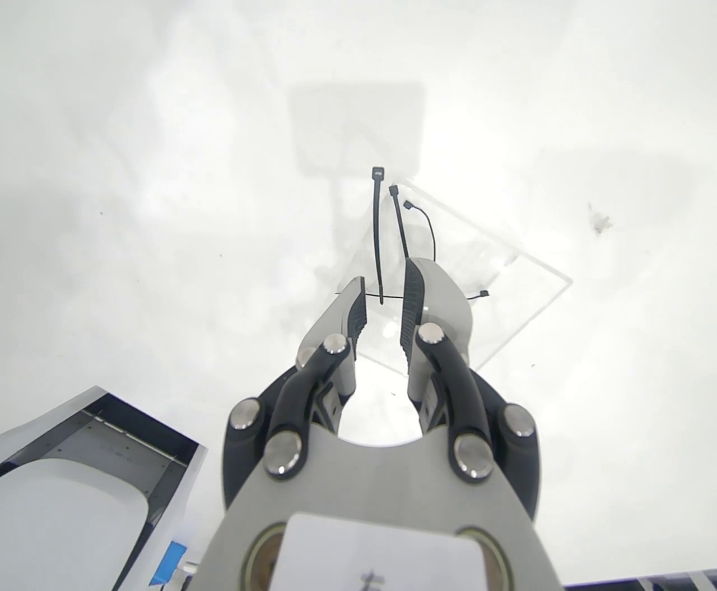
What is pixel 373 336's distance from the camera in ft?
0.60

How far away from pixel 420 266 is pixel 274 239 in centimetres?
9.8

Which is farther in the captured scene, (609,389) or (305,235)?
(609,389)

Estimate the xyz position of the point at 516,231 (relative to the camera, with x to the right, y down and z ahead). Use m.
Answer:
(0.078, -0.025, 0.142)

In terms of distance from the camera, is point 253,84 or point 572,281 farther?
point 572,281

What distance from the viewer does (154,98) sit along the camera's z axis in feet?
0.42

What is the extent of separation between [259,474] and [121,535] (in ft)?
1.30

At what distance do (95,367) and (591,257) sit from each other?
1.335ft

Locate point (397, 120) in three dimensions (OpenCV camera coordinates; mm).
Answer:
(9, -78, 124)

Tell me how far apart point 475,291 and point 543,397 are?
114 millimetres

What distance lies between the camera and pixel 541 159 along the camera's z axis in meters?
0.12

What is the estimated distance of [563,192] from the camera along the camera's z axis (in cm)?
13.1

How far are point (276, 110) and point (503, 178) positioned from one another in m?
0.12

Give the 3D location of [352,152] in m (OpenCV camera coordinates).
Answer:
(-0.015, -0.066, 0.132)

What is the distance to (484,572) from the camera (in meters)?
0.04

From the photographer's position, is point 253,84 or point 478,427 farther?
point 253,84

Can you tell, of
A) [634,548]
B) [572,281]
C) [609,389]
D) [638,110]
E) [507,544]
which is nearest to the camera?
[507,544]

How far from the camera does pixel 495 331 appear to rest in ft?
0.57

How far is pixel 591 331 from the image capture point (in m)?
0.17

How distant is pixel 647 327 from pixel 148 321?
14.14 inches

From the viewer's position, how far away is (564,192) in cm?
13.1

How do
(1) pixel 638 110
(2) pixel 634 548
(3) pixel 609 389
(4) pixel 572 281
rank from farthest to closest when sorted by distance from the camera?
(2) pixel 634 548 > (3) pixel 609 389 > (4) pixel 572 281 > (1) pixel 638 110

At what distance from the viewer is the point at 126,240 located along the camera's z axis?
0.17m
